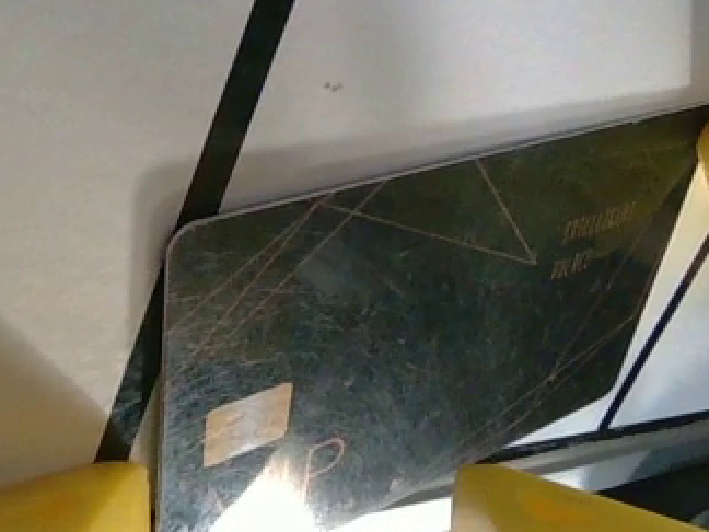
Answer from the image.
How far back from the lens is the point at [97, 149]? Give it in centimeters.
around 6.8 cm
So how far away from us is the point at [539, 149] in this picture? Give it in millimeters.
around 104 mm
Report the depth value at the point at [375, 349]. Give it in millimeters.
around 105 mm
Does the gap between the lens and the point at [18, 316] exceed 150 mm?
nope
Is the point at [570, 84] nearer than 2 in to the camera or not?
nope
